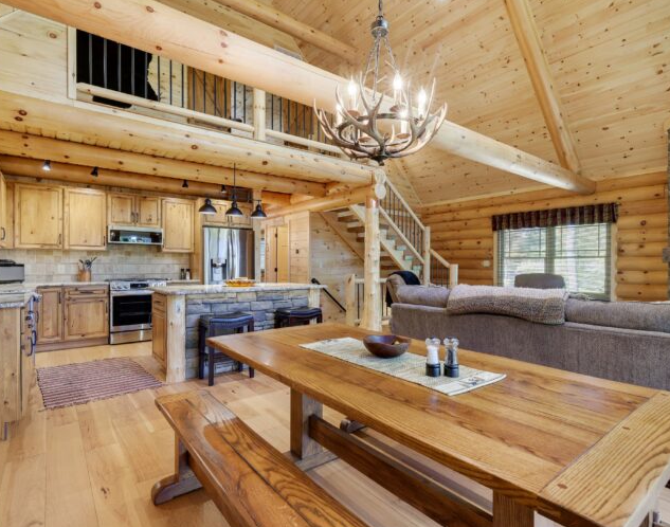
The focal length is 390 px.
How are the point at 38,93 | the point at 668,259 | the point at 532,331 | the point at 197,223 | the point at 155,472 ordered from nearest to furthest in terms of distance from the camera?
1. the point at 155,472
2. the point at 532,331
3. the point at 38,93
4. the point at 668,259
5. the point at 197,223

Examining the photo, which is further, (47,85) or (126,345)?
(126,345)

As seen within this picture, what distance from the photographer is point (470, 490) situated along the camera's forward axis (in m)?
2.01

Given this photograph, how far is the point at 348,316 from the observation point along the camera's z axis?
6.48m

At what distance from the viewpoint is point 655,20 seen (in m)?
4.53

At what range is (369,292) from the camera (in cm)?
569

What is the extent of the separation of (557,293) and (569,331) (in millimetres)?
296

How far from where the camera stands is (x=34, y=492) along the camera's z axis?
6.73ft

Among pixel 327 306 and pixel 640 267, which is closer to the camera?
pixel 640 267

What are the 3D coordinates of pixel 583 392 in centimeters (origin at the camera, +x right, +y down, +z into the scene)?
(91, 47, 140)

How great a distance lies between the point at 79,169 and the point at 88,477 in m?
4.63

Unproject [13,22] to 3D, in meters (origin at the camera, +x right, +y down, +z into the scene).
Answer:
(-2.64, -1.98, 3.24)

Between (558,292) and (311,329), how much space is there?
1.84 m

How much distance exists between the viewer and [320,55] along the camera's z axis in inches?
295

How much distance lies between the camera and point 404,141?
8.23 feet

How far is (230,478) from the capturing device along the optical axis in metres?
1.34

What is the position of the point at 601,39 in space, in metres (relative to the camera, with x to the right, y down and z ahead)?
(3.39, -2.84, 4.92)

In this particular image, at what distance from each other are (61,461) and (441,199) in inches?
318

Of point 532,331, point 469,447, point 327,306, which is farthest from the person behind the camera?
point 327,306

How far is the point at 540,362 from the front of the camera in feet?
9.21

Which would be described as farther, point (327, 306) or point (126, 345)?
point (327, 306)

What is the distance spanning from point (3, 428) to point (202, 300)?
1.94m

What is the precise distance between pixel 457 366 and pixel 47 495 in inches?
87.6
